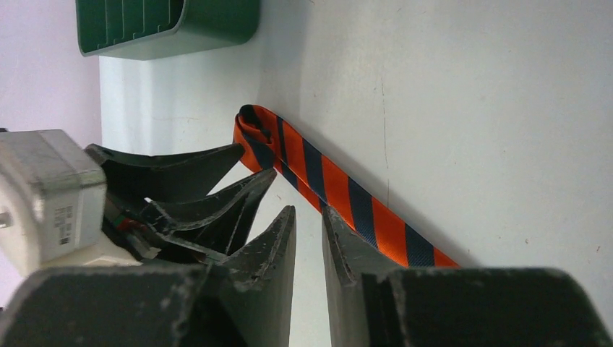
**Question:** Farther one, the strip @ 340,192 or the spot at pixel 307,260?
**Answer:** spot at pixel 307,260

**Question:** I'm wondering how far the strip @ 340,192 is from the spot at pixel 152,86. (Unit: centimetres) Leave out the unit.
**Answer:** 38.8

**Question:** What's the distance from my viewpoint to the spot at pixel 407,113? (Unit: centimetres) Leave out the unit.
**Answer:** 22.1

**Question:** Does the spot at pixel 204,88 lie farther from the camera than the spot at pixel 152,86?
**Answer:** No

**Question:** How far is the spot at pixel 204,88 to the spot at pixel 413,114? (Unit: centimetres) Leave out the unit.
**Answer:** 27.3

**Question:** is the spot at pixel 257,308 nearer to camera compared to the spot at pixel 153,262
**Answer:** Yes

